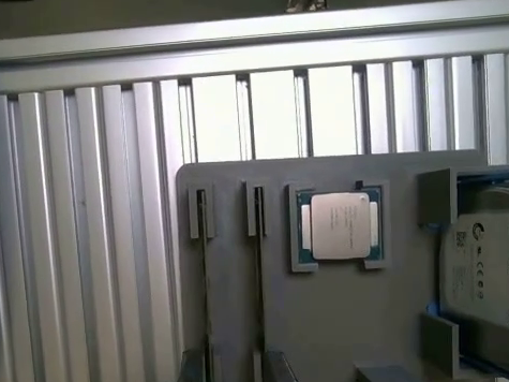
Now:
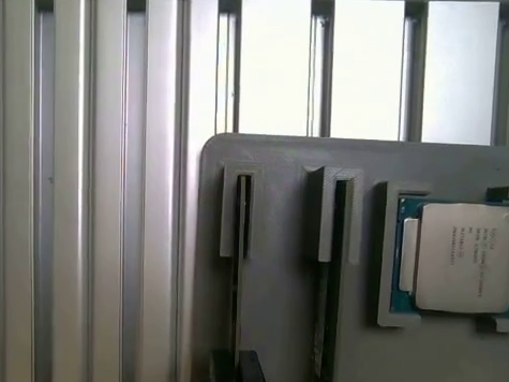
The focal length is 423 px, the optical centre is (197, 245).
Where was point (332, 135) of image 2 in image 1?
[256, 157]
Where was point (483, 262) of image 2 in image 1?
[351, 226]
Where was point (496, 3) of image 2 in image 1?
[349, 66]
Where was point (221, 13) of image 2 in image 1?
[180, 87]
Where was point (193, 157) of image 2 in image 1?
[171, 180]
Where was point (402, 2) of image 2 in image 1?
[291, 70]
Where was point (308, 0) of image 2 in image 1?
[232, 75]
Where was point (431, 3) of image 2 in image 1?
[309, 70]
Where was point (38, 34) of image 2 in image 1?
[66, 113]
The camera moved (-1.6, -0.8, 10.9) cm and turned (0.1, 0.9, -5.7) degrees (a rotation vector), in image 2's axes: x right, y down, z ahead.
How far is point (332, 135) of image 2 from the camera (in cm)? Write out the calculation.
In image 1: (256, 157)
Lens distortion: small
Without the rotation = (256, 157) rotated by (-0.1, -0.9, 5.7) degrees = (258, 164)
Disparity in x = 258 - 332 = -74 px
Pixels from centre = 258 - 197 = 61 px
Depth = (focal length × move right - pixels from centre × move ahead) / disparity = (423 × (-1.6) - 61 × 10.9) / (-74) = (-676.8 - 664.9) / (-74) = -1341.7 / (-74) = 18.1 cm
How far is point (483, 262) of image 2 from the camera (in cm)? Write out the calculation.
In image 1: (351, 226)
Lens distortion: small
Without the rotation = (351, 226) rotated by (-0.1, -0.9, 5.7) degrees = (345, 242)
Disparity in x = 345 - 483 = -138 px
Pixels from centre = 345 - 197 = 148 px
Depth = (focal length × move right - pixels from centre × move ahead) / disparity = (423 × (-1.6) - 148 × 10.9) / (-138) = (-676.8 - 1613.2) / (-138) = -2290 / (-138) = 16.6 cm
